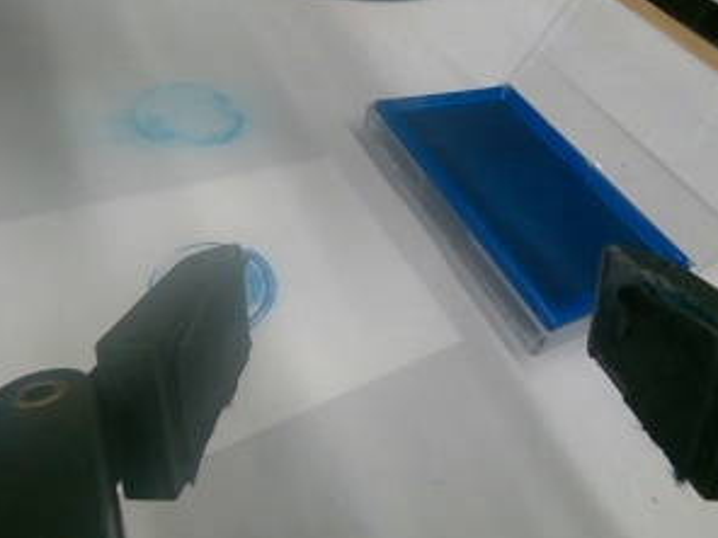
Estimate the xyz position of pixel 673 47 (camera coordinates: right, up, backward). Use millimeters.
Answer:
(144, 102, -234)

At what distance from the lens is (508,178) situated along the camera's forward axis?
0.228 meters

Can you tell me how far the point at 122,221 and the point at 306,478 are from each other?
0.113 metres

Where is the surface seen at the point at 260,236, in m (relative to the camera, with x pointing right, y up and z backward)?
(-0.037, 0.012, -0.200)

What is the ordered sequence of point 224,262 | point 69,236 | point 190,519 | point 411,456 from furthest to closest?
point 69,236
point 411,456
point 190,519
point 224,262

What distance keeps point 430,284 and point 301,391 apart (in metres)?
0.066

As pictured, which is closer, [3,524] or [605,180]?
[3,524]

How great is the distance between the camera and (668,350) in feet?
0.258

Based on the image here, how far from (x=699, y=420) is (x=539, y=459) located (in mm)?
99

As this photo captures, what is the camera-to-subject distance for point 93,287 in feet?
0.569

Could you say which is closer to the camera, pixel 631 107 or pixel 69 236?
pixel 69 236

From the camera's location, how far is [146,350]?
6.5 cm

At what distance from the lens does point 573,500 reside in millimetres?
156

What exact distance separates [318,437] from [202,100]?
0.168 metres

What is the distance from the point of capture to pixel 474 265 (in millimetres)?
205

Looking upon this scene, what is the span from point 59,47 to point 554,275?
0.246 m

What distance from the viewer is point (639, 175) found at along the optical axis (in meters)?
0.272

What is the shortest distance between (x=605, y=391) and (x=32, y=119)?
24.5 centimetres

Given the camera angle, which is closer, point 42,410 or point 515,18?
point 42,410

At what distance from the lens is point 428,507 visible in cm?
14.8

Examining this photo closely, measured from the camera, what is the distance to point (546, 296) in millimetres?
186

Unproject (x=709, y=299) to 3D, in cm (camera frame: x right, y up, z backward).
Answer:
(5.2, -0.5, -7.6)

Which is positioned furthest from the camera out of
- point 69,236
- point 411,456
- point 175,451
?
point 69,236
